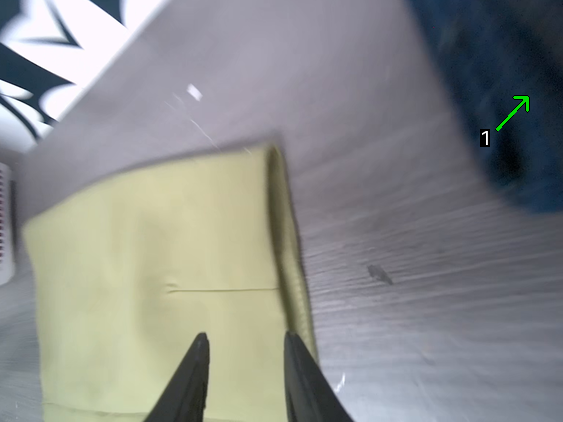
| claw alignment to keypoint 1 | 9.7 cm right / 8.0 cm up |
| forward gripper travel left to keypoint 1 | 2.8 cm |
